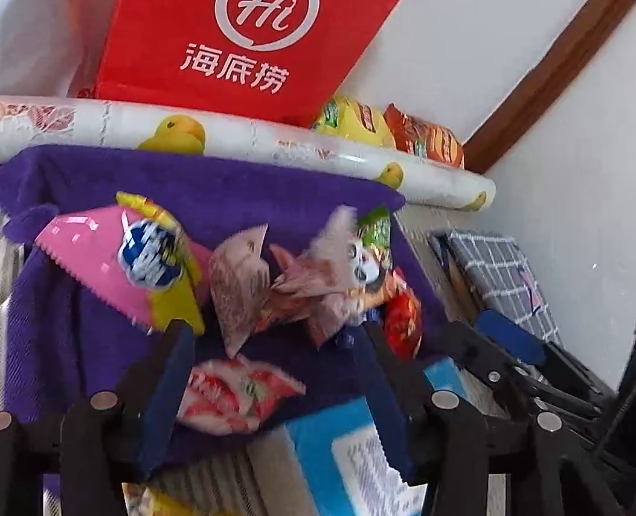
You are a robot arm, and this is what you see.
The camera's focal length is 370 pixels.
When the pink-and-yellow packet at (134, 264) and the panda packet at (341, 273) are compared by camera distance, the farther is the panda packet.
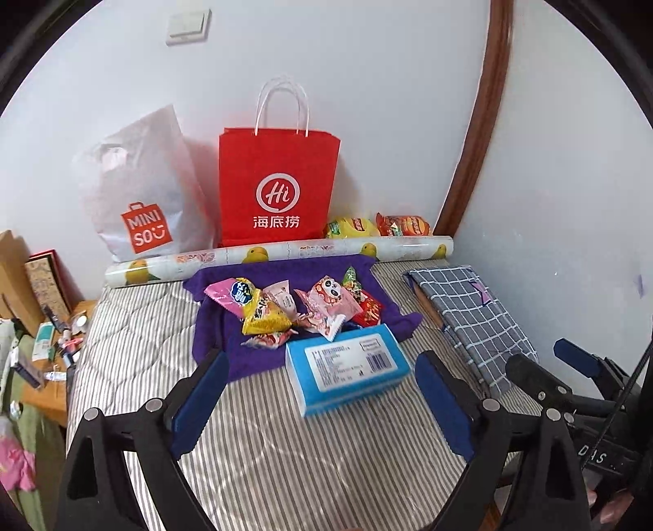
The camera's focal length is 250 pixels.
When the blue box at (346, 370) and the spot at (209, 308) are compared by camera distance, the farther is the spot at (209, 308).
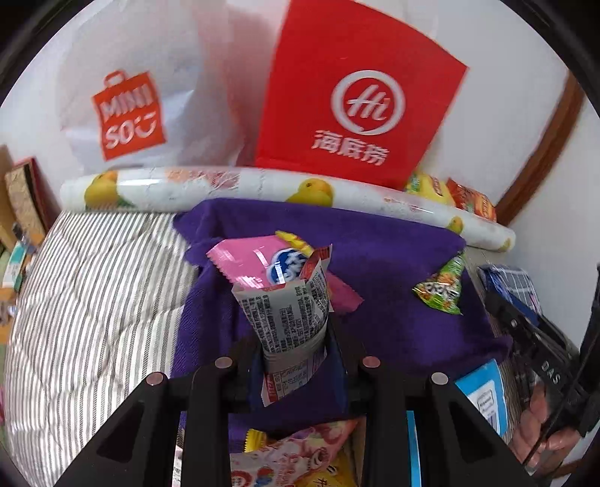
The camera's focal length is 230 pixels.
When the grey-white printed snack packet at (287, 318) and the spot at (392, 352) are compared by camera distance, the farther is the spot at (392, 352).
